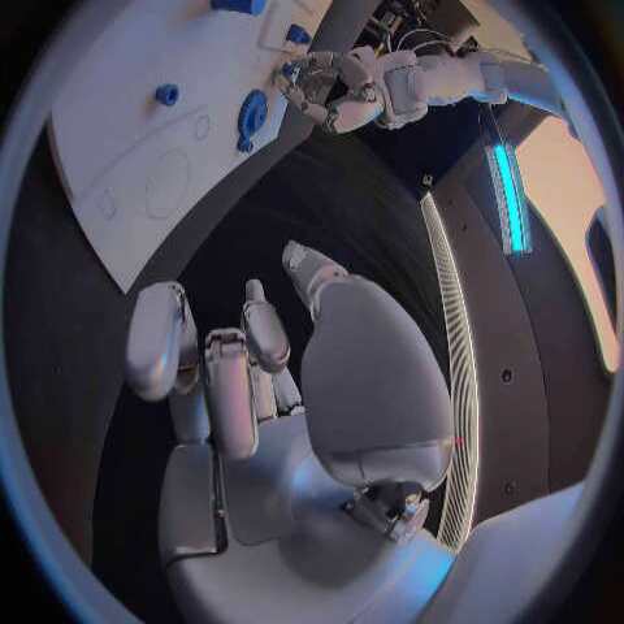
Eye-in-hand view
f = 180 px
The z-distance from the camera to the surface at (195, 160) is 0.151m.
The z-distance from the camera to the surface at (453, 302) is 1.200m.
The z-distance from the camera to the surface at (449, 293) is 1.258m.
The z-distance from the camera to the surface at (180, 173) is 0.138m.
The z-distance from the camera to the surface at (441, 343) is 1.046m.
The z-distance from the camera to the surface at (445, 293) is 1.291m.
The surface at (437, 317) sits 1.120m from the camera.
